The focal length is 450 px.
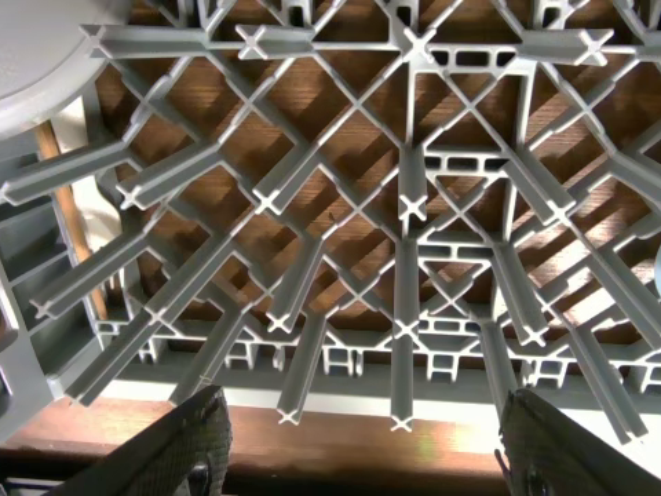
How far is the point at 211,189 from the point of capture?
0.27m

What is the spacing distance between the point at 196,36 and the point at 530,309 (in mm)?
194

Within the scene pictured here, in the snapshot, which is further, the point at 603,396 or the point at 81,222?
the point at 81,222

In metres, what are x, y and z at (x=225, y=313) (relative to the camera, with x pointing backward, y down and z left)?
(-0.284, 0.040, 0.064)

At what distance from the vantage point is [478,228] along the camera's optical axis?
0.23m

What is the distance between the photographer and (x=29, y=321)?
0.864ft

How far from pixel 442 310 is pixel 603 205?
4.26 inches

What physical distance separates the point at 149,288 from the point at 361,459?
0.21 m

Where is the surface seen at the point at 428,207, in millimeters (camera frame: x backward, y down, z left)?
(-245, -23, -55)

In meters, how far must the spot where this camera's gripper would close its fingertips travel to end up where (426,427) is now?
0.26

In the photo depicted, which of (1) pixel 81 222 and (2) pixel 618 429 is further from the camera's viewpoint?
(1) pixel 81 222

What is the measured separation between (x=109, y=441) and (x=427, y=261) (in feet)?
1.04

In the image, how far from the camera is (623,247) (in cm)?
24.2

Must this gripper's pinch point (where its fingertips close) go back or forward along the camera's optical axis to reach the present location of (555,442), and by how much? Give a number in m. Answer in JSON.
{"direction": "back", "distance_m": 0.026}

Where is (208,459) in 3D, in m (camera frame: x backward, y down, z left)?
(-0.086, 0.040, 0.023)

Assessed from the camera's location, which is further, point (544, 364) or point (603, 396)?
point (544, 364)

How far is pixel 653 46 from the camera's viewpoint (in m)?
0.18

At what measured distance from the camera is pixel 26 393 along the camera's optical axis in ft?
0.86

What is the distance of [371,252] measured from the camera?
0.894 ft

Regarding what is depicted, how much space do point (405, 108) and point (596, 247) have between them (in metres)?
0.14

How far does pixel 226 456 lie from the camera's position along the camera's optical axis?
0.10 m

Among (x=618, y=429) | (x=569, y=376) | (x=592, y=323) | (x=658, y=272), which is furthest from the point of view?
(x=569, y=376)

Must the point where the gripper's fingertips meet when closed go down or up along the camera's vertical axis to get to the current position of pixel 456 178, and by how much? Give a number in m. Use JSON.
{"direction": "up", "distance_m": 0.072}

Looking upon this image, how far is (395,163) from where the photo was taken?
0.806 ft

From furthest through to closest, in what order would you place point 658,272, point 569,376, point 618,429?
point 569,376, point 658,272, point 618,429

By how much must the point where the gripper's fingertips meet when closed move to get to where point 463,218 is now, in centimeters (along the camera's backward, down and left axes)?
(-13.3, -5.0, -6.2)

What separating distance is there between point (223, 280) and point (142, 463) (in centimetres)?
23.8
